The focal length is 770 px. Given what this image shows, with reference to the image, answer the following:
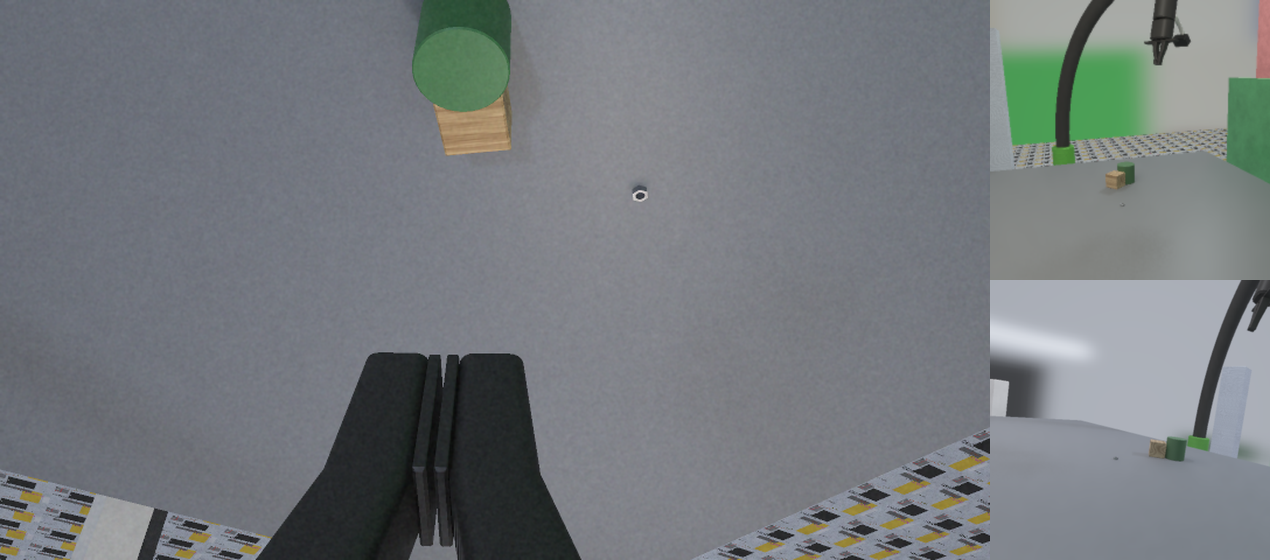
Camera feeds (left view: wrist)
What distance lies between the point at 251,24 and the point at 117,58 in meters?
0.09

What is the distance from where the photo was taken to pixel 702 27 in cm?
42.6

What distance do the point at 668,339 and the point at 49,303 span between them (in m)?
0.51

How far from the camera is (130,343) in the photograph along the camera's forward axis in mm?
664

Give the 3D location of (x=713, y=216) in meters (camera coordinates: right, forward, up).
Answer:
(0.153, 0.534, 0.044)

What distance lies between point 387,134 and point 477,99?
0.10 meters

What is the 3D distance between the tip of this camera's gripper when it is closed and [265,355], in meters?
0.60

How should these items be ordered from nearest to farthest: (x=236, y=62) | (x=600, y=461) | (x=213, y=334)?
(x=236, y=62) < (x=213, y=334) < (x=600, y=461)

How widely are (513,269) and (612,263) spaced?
0.07m

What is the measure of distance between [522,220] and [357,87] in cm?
15.0

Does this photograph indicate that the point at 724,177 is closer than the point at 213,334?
Yes

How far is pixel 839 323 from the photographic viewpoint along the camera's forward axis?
2.032 feet

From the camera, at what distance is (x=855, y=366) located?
0.66 metres

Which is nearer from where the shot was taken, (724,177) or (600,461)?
(724,177)

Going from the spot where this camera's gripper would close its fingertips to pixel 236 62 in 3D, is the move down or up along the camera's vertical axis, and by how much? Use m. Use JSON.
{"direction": "up", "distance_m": 0.145}

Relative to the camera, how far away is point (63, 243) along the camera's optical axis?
572mm

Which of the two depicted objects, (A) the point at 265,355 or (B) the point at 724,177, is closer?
(B) the point at 724,177

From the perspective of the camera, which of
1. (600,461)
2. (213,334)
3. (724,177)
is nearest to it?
(724,177)

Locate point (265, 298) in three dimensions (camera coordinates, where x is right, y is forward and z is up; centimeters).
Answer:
(-18.4, 61.4, -1.5)

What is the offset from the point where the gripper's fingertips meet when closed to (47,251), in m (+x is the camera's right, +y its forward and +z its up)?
(-0.331, 0.467, 0.038)

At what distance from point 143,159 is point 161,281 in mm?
128

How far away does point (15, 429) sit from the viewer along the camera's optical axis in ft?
2.57

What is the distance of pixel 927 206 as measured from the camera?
1.709 ft

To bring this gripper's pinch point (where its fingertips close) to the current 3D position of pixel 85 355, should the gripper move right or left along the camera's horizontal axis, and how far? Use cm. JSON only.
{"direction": "left", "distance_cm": 35.7}

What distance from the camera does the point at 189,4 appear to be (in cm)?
42.3

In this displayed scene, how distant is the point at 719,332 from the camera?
2.076 ft

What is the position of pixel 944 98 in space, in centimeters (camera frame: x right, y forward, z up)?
(26.8, 45.6, 10.8)
